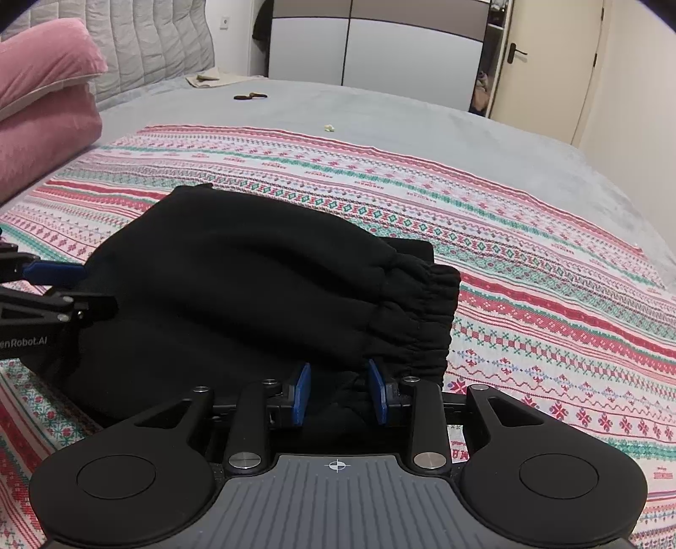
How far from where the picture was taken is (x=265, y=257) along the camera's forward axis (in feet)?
0.555

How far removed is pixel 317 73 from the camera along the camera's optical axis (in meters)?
1.773

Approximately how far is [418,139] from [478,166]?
14.6 centimetres

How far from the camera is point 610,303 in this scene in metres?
0.276

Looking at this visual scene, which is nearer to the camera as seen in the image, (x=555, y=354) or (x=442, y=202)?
(x=555, y=354)

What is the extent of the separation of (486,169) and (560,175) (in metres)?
0.291

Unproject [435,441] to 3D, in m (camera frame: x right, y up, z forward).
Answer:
(0.021, -0.033, 0.063)

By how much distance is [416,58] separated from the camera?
1.503 meters

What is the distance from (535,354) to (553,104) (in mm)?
2518

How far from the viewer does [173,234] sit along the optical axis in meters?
0.203

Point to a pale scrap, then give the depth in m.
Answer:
(328, 126), 0.586 m

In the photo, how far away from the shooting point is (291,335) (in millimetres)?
147

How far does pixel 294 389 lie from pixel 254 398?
1.8 centimetres

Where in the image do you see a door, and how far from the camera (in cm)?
[545,63], 147.7 cm

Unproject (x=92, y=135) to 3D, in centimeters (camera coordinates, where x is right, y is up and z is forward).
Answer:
(-53.1, 33.5, 45.4)

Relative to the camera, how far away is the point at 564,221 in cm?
41.3

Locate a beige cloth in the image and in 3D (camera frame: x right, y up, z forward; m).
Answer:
(206, 78), at (-0.672, 1.069, 1.210)

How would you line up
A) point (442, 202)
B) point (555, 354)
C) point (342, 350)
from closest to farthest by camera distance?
1. point (342, 350)
2. point (555, 354)
3. point (442, 202)

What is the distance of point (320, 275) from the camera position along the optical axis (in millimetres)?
164

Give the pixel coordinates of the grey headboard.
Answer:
[147, 38]

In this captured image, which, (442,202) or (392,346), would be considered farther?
(442,202)
